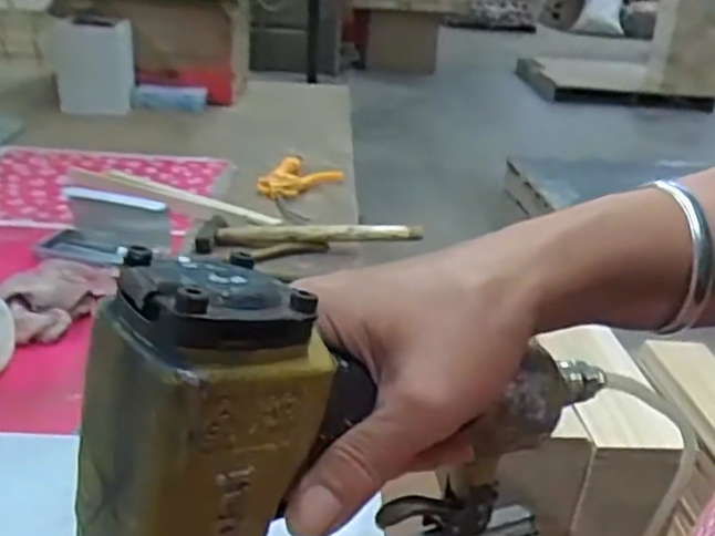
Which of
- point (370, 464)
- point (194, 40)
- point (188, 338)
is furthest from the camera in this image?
point (194, 40)

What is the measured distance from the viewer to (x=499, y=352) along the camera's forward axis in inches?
10.13

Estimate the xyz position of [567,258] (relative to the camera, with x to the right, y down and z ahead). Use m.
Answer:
(0.075, -0.003, 0.272)

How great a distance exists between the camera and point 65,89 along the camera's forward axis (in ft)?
4.25

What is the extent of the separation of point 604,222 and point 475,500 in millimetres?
138

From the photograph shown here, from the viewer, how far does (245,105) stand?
1.51m

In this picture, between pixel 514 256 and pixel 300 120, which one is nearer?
pixel 514 256

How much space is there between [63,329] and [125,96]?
2.580 ft

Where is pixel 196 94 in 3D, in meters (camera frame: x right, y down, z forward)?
(-0.295, -0.317, 1.387)

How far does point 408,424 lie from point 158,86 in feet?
4.07

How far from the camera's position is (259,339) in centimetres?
20.8

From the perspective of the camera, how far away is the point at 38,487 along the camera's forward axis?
460mm

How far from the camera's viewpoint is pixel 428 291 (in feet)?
0.85

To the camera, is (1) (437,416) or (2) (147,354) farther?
(1) (437,416)

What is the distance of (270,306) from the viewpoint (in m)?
0.21

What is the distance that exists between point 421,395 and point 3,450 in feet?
1.19

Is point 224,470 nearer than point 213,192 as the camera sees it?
Yes

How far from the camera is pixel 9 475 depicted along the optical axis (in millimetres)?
470

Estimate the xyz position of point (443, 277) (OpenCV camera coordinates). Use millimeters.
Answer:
(30, 3, 265)

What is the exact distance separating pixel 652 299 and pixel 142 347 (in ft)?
0.65

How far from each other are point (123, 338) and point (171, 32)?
4.113ft

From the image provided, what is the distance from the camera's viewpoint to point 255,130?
1394 mm

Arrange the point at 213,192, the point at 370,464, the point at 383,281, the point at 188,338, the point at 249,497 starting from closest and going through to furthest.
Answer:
the point at 188,338
the point at 249,497
the point at 370,464
the point at 383,281
the point at 213,192
